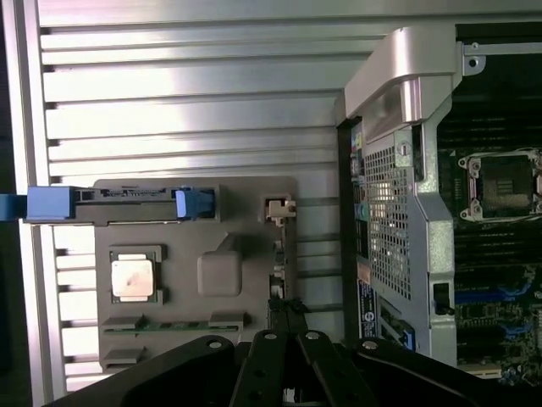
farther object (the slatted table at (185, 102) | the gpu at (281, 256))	slatted table
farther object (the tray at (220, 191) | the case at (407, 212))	tray
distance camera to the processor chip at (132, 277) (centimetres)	34.5
